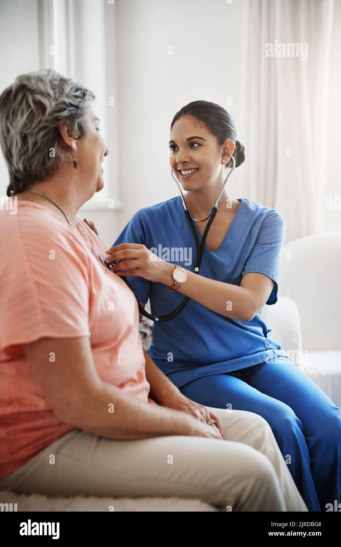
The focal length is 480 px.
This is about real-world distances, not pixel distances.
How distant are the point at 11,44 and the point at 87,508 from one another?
1.49 metres

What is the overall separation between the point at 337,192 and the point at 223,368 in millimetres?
1605

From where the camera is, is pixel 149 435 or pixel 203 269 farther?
pixel 203 269

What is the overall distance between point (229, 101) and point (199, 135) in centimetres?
136

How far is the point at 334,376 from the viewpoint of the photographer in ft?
5.84

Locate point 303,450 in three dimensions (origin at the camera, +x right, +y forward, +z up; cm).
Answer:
(32, 116, -43)

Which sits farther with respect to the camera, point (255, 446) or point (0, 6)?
point (0, 6)

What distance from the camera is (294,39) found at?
98.7 inches

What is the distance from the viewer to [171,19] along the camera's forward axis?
267cm

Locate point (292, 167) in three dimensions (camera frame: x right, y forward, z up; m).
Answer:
(0.65, 2.54, 0.56)

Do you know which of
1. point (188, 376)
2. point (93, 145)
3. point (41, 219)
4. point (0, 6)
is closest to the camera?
point (41, 219)

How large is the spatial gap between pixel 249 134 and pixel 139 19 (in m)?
0.91

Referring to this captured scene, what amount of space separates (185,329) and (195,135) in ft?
1.88

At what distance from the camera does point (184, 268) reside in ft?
4.42

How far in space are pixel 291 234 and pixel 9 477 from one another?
2.04 m

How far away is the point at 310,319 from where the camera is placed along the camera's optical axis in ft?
7.27

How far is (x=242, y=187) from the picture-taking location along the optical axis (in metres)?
2.62

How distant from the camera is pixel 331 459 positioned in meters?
1.18

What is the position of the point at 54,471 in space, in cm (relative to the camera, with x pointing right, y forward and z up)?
(-21, 87, -36)

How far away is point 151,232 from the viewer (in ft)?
4.73

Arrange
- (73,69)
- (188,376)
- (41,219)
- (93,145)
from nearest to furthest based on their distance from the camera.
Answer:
1. (41,219)
2. (93,145)
3. (188,376)
4. (73,69)

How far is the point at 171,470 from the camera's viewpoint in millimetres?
875

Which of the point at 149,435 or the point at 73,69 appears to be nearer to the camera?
the point at 149,435
